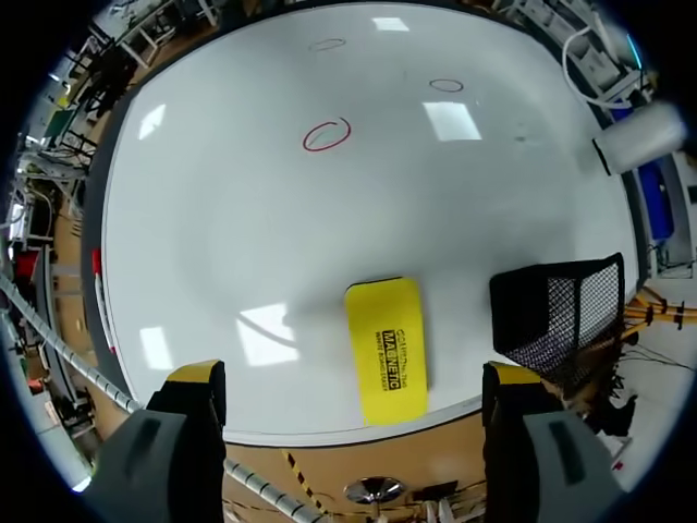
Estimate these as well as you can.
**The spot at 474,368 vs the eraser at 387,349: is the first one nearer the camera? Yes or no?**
no

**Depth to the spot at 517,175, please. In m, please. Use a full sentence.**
Along the camera's viewing axis, the spot at 517,175 is 0.17 meters out.

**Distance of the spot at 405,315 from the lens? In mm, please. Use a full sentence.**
The depth of the spot at 405,315 is 146 millimeters.

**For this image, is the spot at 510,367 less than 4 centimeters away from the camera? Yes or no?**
no

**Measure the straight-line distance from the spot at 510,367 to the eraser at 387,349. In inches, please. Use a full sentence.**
The real-world distance between the spot at 510,367 and the eraser at 387,349 is approximately 3 inches.

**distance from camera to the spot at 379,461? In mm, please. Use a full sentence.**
From where the picture was taken, the spot at 379,461 is about 173 millimeters away.

